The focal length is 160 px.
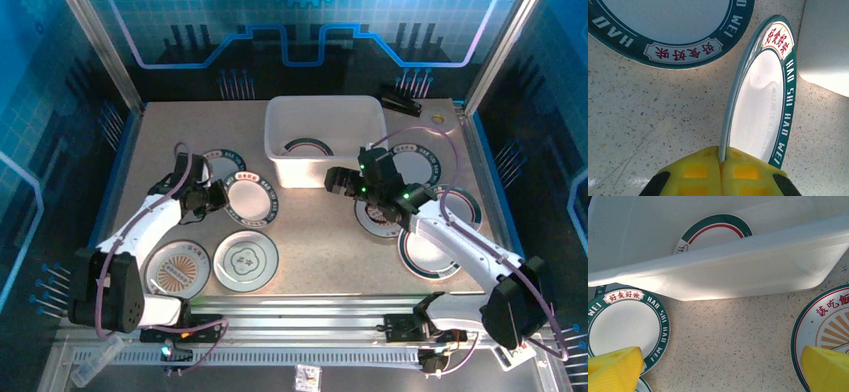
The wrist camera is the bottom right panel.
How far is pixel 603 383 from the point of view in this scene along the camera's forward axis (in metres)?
0.064

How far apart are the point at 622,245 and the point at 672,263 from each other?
17.9 cm

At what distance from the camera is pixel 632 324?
353mm

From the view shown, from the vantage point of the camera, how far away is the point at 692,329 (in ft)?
1.020

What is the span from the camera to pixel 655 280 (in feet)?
0.591

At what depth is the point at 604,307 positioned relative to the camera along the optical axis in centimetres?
33.9

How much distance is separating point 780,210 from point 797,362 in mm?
267

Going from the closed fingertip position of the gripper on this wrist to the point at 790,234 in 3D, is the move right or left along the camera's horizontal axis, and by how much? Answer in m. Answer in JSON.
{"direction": "right", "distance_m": 0.042}

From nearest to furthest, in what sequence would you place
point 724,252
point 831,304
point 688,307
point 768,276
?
point 724,252 → point 768,276 → point 831,304 → point 688,307

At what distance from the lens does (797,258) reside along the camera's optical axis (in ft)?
0.424

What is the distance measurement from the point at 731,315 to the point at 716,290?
0.074 meters

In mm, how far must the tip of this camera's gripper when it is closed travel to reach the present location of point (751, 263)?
83

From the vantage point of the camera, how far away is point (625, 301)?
34.7 cm

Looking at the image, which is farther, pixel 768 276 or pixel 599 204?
pixel 599 204

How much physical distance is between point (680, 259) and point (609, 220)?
0.650 feet

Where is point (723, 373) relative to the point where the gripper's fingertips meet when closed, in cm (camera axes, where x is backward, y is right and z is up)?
(-17.1, 0.6, -9.5)

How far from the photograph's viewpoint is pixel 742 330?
0.888 ft

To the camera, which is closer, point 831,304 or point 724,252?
point 724,252

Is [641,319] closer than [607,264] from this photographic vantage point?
No

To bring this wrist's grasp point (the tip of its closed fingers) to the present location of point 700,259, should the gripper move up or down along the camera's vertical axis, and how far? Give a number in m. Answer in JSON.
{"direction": "up", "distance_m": 0.062}

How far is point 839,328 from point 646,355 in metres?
0.343

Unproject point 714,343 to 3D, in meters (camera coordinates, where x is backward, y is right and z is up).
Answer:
(-0.285, -0.009, -0.085)

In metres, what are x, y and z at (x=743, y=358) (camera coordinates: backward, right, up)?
(-0.258, 0.040, -0.101)

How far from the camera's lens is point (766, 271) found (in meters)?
0.158

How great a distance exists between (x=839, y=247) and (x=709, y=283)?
0.130m

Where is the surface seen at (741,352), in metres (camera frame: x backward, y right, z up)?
(-0.262, 0.037, -0.093)

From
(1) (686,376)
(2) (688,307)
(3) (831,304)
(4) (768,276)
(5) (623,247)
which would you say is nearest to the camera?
(4) (768,276)
